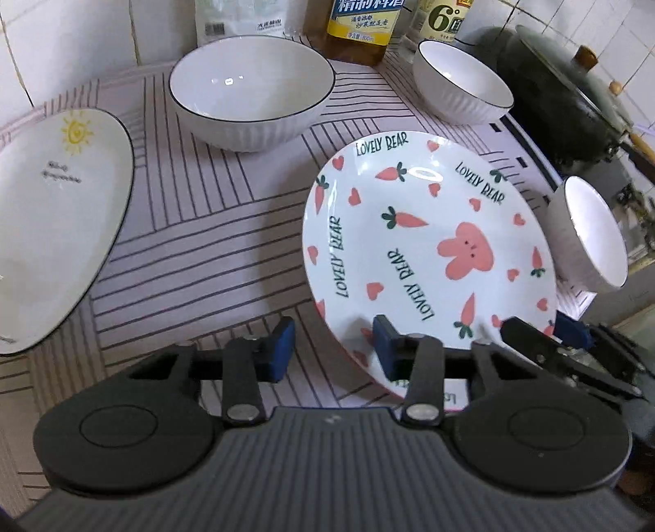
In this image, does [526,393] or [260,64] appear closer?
[526,393]

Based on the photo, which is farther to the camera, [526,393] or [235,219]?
[235,219]

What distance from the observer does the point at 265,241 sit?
0.18 meters

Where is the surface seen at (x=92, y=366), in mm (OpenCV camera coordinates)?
(-133, 60, 123)

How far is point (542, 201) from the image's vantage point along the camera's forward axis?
0.28 metres

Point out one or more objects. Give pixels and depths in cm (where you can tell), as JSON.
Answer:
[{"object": "bunny-and-carrot plate", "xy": [426, 246], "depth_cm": 19.9}, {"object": "sun", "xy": [76, 133]}, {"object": "bottles", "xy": [437, 22], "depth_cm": 26.3}]

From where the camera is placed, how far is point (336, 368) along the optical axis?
161mm

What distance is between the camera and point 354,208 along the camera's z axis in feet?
0.64

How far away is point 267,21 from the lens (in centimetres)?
23.2

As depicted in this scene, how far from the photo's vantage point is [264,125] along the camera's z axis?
0.17m

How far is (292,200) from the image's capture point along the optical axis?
20.1cm

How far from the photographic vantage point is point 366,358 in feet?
0.45

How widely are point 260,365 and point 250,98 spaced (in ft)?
0.73

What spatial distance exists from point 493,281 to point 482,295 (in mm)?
18

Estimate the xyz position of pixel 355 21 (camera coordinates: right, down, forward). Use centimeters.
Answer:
(2.3, -24.4, 24.7)

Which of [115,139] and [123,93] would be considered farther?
[123,93]

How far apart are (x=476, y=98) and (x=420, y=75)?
0.200 feet

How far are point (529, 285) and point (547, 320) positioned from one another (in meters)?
0.03
